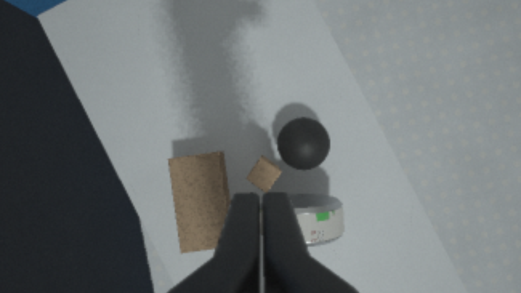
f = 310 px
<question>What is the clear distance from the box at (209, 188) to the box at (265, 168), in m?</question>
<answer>approx. 0.027 m</answer>
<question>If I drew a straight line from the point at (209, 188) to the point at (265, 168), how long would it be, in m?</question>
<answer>approx. 0.075 m</answer>
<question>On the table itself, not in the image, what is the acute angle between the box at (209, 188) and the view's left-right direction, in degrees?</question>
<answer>approx. 82°</answer>
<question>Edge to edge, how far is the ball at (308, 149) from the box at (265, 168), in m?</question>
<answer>approx. 0.008 m</answer>
